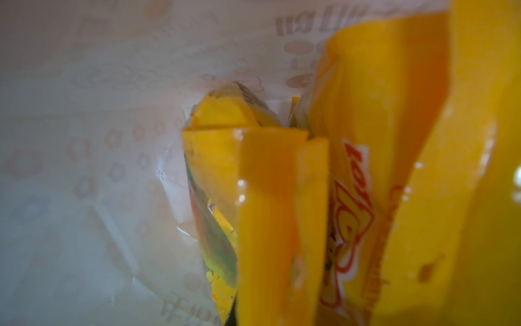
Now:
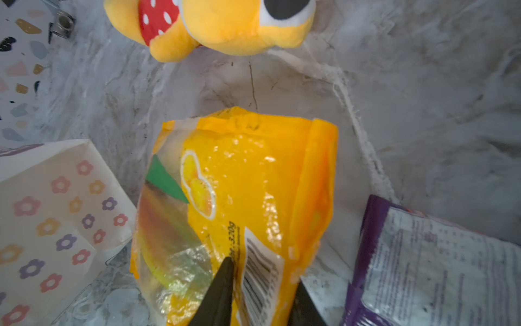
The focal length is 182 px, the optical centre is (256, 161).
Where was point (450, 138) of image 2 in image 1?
out of view
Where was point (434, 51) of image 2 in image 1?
out of view
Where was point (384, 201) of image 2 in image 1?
out of view
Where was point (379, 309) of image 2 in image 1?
out of view
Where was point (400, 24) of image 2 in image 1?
out of view
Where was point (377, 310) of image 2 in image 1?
out of view
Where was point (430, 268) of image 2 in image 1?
out of view
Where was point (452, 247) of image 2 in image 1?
out of view
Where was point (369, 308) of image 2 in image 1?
out of view
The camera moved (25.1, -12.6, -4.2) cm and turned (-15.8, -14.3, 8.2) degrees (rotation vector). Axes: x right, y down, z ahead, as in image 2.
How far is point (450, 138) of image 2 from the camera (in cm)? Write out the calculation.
Same point in image 1: out of view, so can't triangulate
Estimated depth ≈ 11.6 cm
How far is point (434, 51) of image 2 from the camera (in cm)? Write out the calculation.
Same point in image 1: out of view, so can't triangulate
Estimated depth ≈ 12.5 cm
